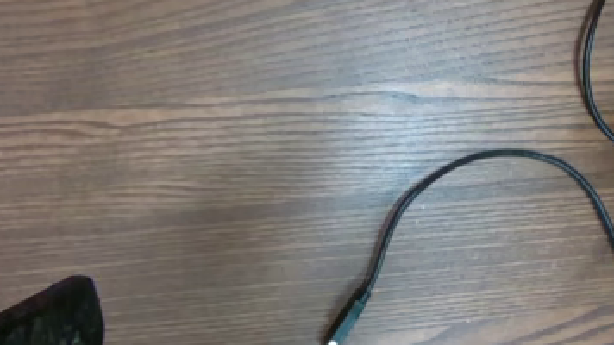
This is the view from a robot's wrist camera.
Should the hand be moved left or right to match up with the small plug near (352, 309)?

left

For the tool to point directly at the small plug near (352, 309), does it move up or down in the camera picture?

down

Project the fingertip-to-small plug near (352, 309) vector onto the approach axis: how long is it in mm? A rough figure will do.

194 mm

